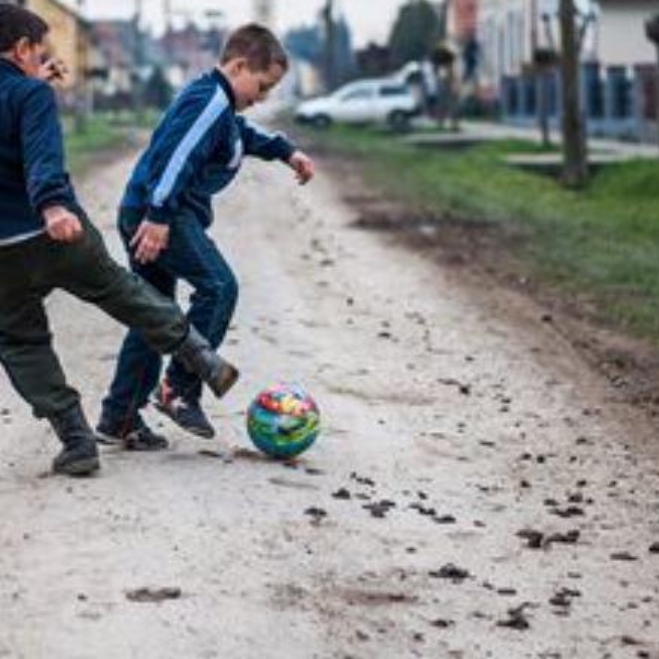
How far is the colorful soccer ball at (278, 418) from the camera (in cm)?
806.2
